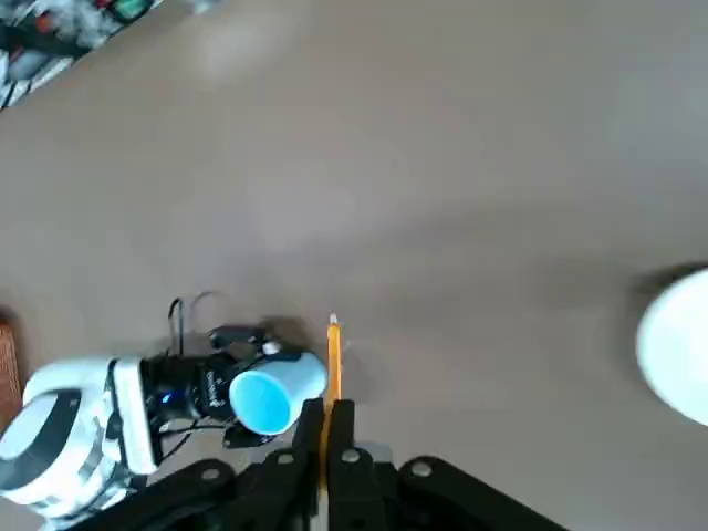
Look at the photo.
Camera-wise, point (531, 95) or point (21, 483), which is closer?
Should be point (531, 95).

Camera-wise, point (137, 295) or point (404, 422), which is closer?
Should be point (404, 422).

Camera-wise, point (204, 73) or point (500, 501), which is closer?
Should be point (500, 501).

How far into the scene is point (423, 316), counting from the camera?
Depth: 42.7 centimeters.

